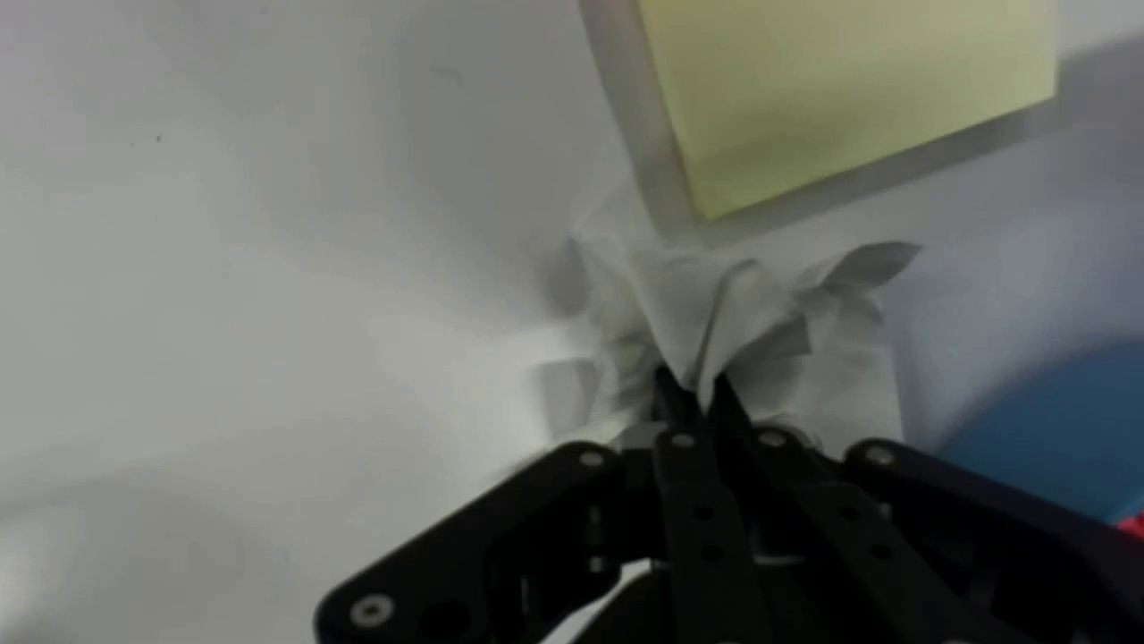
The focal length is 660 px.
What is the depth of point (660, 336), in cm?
15.1
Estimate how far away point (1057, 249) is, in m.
0.174
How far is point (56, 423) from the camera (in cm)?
17.2
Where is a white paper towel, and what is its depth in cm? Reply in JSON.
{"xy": [693, 307], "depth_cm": 15.2}
